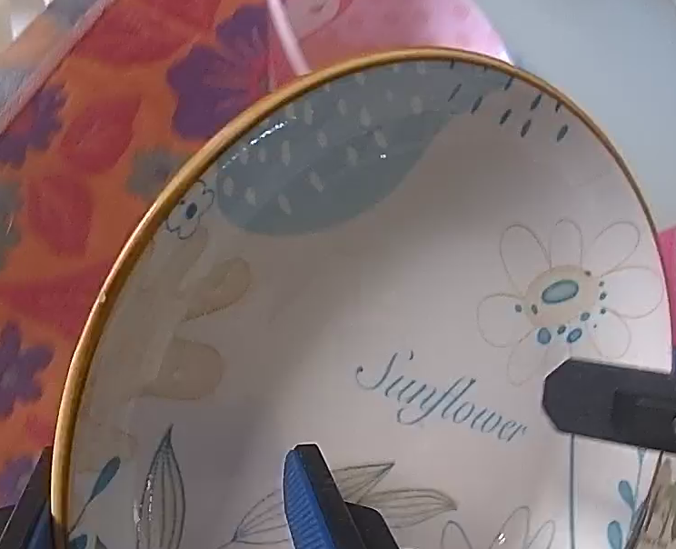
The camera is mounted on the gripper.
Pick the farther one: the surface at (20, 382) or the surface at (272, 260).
the surface at (20, 382)
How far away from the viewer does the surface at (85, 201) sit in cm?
approximately 19.6 centimetres
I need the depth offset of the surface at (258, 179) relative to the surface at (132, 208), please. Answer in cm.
approximately -8.8 centimetres
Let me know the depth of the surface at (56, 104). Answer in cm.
approximately 20.0 centimetres
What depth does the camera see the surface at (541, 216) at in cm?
approximately 16.8 centimetres
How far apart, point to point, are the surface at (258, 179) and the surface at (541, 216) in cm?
approximately 9.7 centimetres
